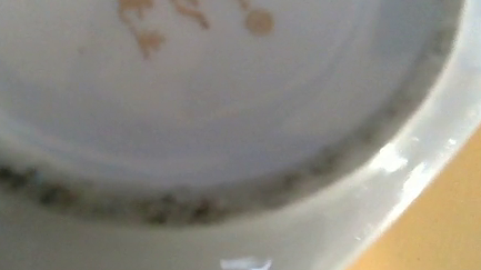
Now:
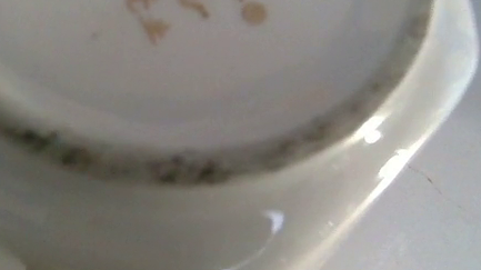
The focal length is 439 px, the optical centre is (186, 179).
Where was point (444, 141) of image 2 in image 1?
out of view
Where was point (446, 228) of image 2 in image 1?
out of view
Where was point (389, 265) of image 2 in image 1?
out of view
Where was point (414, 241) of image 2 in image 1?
out of view
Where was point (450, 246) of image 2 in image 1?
out of view
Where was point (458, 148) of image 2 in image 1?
out of view
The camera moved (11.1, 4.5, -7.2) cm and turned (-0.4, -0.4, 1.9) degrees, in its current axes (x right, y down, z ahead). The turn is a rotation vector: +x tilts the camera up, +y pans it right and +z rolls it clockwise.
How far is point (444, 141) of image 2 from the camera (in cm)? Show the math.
In image 1: out of view, so can't triangulate
Estimated depth ≈ 25.2 cm
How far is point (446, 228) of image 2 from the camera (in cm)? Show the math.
In image 1: out of view, so can't triangulate
Estimated depth ≈ 24.4 cm
